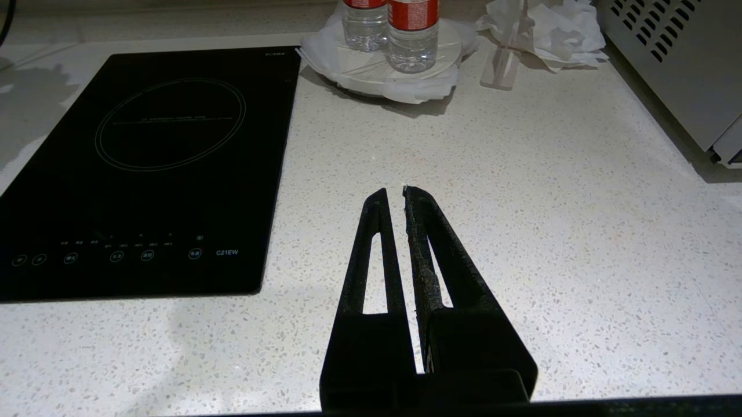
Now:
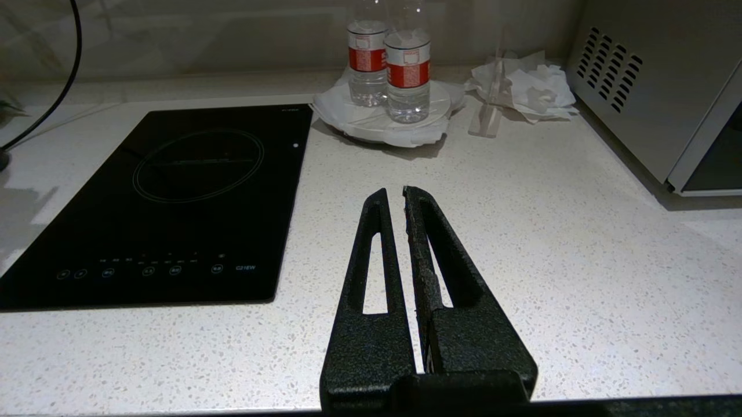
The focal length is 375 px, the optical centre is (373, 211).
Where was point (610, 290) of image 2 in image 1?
[638, 280]
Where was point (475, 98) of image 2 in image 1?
[489, 39]
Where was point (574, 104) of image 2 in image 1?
[603, 49]
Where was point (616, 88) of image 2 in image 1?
[660, 31]
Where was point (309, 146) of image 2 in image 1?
[297, 99]
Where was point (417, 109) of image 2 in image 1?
[423, 56]
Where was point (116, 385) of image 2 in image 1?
[85, 393]
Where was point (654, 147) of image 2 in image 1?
[700, 107]
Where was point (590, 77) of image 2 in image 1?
[628, 16]
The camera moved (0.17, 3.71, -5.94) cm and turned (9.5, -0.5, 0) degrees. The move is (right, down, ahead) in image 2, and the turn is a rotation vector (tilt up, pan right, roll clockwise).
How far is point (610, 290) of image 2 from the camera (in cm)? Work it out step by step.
Match in image 1: (638, 280)
Lens distortion: small
Without the rotation = (638, 280) rotated by (-9.5, 0.5, 0) degrees = (655, 348)
Parallax in y = 348 - 290 = 58 px
Pixels from centre = 348 - 211 = 137 px
Depth = (focal length * move down - pixels from centre * move ahead) / parallax = (375 * 3.71 - 137 * (-5.94)) / 58 = (1391.25 - (-813.78)) / 58 = 2205.03 / 58 = 38.0 cm
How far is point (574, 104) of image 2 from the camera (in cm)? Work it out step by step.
Match in image 1: (603, 49)
Lens distortion: small
Without the rotation = (603, 49) rotated by (-9.5, 0.5, 0) degrees = (595, 118)
Parallax in x = 595 - 574 = 21 px
Pixels from centre = 595 - 373 = 222 px
Depth = (focal length * move right - pixels from centre * move ahead) / parallax = (375 * 0.17 - 222 * (-5.94)) / 21 = (63.75 - (-1318.68)) / 21 = 1382.43 / 21 = 65.8 cm
